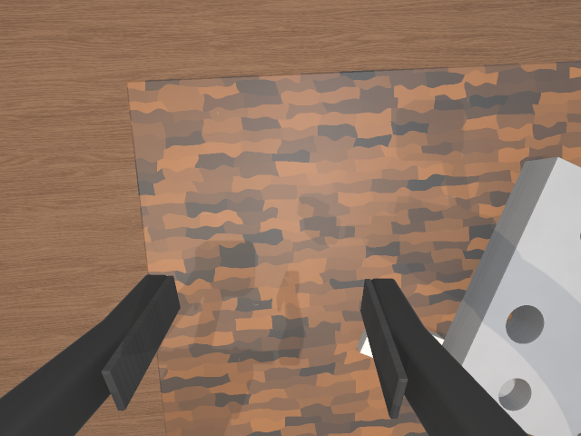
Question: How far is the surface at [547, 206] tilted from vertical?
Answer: 90 degrees

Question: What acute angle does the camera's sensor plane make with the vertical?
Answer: 84 degrees

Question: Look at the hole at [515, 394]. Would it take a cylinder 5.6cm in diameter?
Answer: no

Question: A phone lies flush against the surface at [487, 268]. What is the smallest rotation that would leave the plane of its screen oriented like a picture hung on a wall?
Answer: 0 degrees

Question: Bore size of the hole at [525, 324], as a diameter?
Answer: 3.3cm

